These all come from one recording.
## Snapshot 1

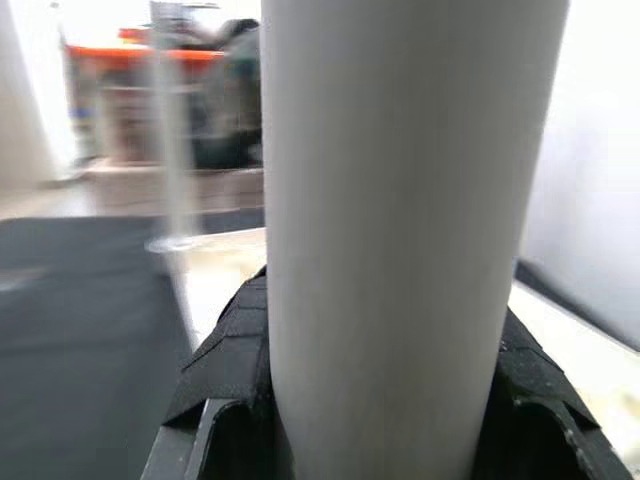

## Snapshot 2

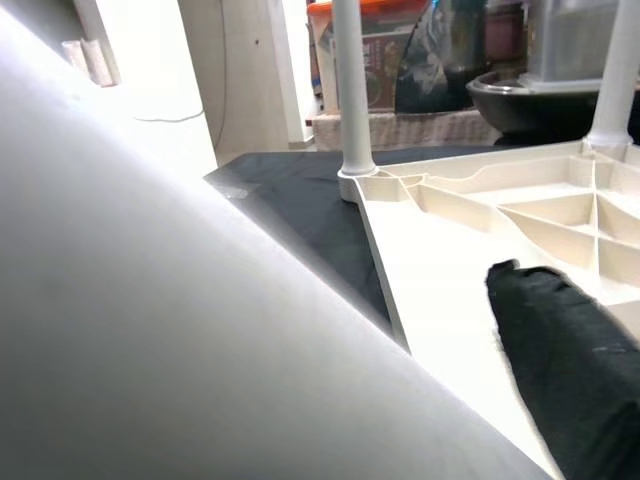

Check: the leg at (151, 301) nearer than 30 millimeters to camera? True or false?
False
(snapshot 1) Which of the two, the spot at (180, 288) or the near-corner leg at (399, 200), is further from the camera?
The spot at (180, 288)
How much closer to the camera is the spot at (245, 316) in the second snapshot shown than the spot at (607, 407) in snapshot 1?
271 millimeters
